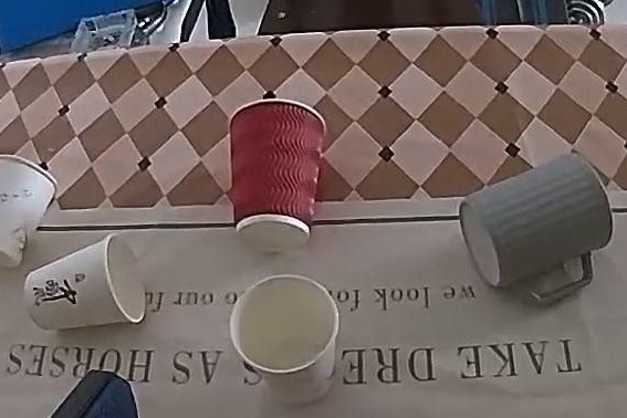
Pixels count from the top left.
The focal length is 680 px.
Question: If a sideways scanning beam hits the red cup near x=278, y=137 after the grey mug, is it travelling toward the right or left?
Answer: left

Question: Suppose a bug flipped the camera feed horizontally. Would the white paper cup near x=284, y=322 then show up to the right or left of the grey mug?
Answer: right

Question: After rotating the image 360 degrees, does the printed white cup near x=20, y=192 appear to the left of the white paper cup near x=284, y=322?
Answer: yes

Question: If a banner gradually covered the image from the bottom up, which of the white paper cup near x=284, y=322 or the grey mug would be hidden first?
Answer: the white paper cup

Question: Scanning the photo bottom row first and moving up, which gets encountered later, the white paper cup near x=284, y=322 or the grey mug?
Answer: the grey mug

